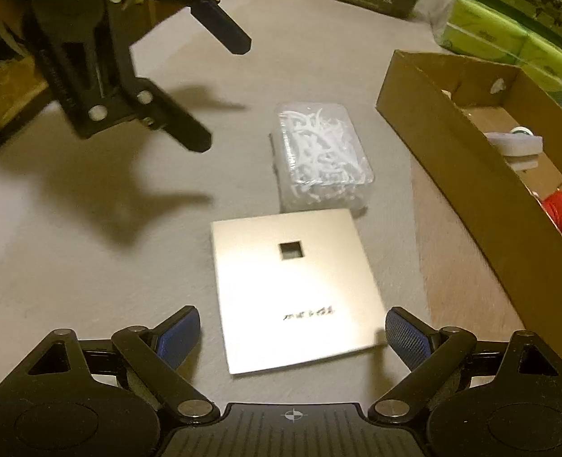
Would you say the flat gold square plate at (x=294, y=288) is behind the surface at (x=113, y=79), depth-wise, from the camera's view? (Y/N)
Y.
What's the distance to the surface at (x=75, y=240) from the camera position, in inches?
About 7.1 in.
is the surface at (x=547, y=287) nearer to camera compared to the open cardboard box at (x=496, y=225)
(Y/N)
Y.
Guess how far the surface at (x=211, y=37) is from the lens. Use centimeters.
About 34.3 cm.
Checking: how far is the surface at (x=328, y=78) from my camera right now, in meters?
About 0.310 m.
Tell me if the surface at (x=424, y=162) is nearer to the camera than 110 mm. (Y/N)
N.
